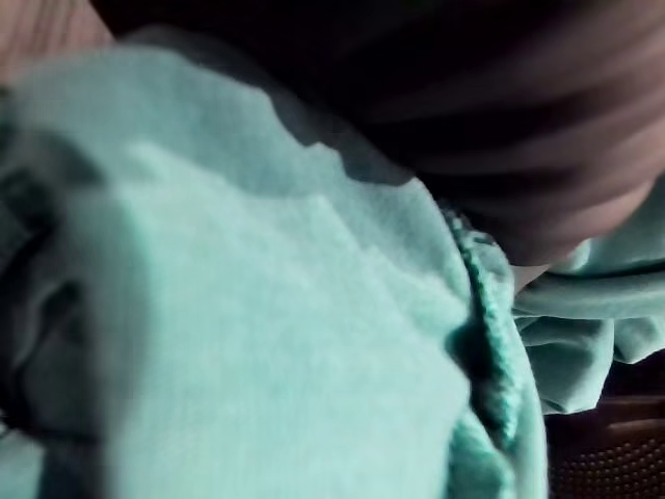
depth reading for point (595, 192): 0.07 m
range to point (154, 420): 0.03 m
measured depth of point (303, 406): 0.05 m
